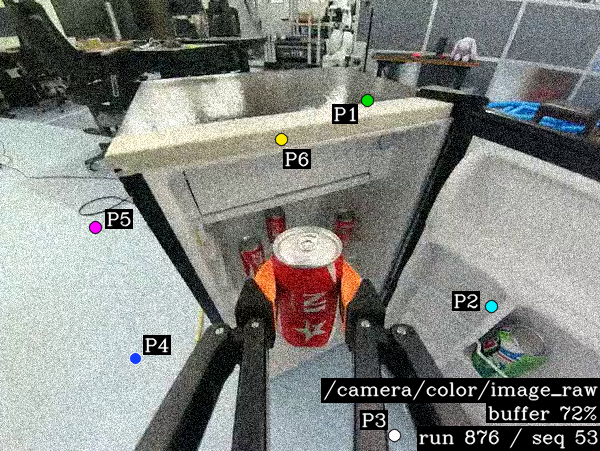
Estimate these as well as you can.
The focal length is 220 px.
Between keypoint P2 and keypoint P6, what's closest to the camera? keypoint P6
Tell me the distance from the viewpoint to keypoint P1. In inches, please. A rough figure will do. 13
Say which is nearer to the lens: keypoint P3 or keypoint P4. keypoint P3
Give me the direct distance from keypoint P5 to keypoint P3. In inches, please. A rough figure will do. 69
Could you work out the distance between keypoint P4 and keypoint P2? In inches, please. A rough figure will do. 42
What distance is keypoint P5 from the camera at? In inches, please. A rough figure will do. 51
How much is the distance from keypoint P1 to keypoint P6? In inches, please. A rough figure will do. 7
